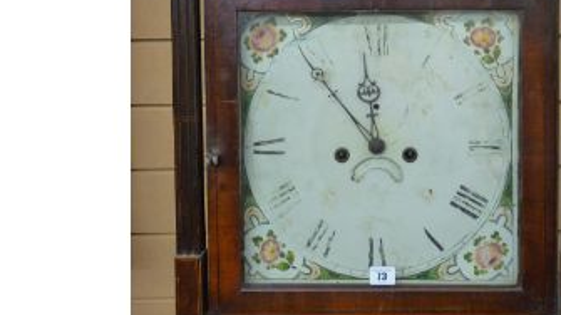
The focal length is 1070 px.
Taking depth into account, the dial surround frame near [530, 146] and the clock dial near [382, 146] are 0.2 meters apart.
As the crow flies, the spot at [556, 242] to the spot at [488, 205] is 0.1 meters.
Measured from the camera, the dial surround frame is 1.3 meters away.
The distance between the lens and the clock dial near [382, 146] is 1.3 meters.
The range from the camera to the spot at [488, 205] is 1.3 meters.
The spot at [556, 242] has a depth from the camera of 1.3 meters.
